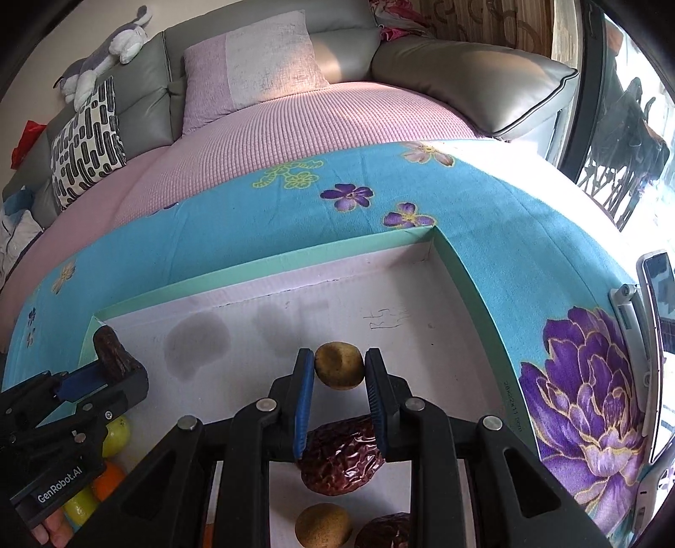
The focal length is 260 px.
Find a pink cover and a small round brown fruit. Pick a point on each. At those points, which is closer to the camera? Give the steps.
Pink cover: pixel (295, 139), depth ≈ 32.9 cm
Small round brown fruit: pixel (338, 365), depth ≈ 11.8 cm
Comparison: 11.8 < 32.9
Answer: small round brown fruit
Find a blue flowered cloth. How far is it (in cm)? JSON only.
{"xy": [253, 228], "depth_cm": 21.8}
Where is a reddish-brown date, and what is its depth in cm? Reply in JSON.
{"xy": [342, 462], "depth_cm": 8.5}
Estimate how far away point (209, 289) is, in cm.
16.0
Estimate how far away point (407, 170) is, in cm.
24.0
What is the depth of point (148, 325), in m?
0.170
